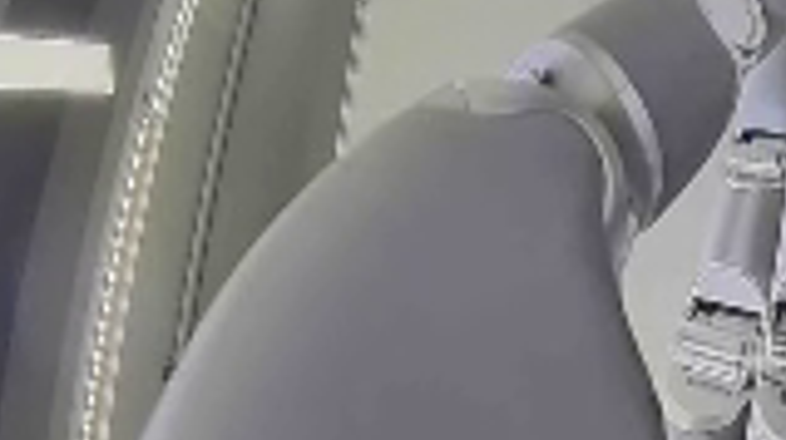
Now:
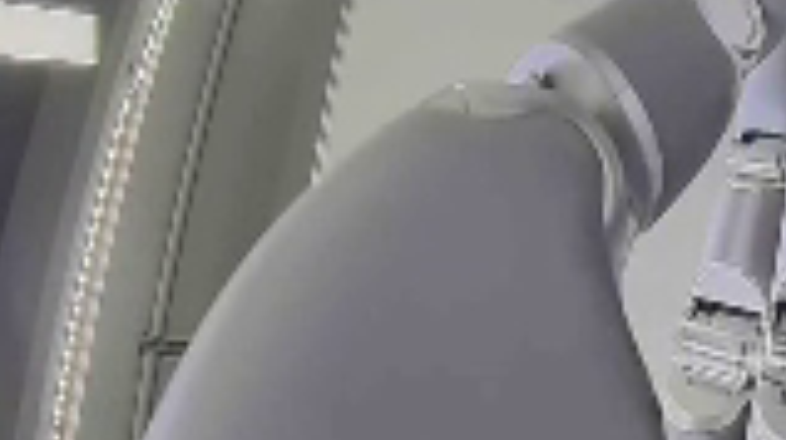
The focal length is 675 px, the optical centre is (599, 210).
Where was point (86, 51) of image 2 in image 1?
[102, 82]
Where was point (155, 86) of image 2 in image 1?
[170, 115]
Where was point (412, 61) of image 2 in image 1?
[426, 72]
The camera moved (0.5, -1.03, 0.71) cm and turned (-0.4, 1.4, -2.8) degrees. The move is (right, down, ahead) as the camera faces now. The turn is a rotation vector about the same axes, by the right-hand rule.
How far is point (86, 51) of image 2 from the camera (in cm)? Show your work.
Same point in image 1: (102, 82)
Lens distortion: too large to triangulate
Depth ≈ 119.0 cm
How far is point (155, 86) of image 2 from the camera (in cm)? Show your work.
Same point in image 1: (170, 115)
Lens distortion: too large to triangulate
Depth ≈ 149.9 cm
